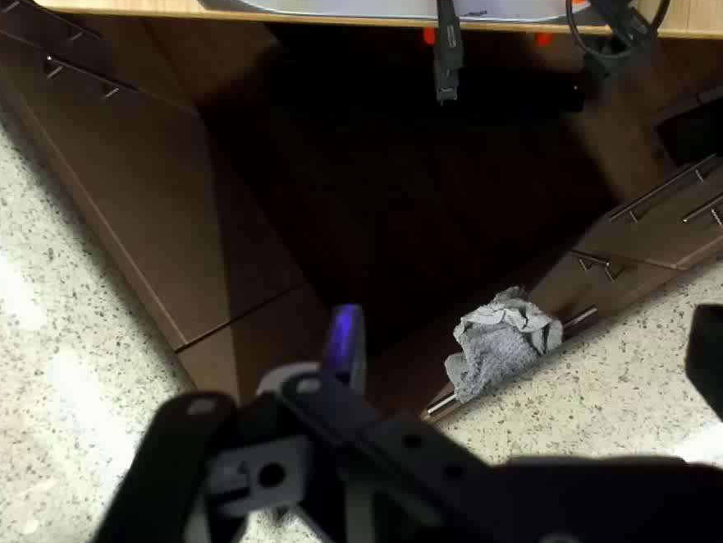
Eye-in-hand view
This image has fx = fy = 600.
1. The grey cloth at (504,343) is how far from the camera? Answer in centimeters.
About 60.2 centimeters
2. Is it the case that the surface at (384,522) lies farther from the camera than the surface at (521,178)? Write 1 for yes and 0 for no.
0
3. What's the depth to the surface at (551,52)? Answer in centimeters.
About 126.3 centimeters
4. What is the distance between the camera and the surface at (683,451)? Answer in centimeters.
About 51.0 centimeters
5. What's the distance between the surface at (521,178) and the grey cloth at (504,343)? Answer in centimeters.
About 77.4 centimeters
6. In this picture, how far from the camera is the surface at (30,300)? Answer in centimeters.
About 56.0 centimeters
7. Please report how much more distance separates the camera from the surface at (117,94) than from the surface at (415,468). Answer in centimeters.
About 84.1 centimeters
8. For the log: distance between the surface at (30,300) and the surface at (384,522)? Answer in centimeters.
About 54.4 centimeters
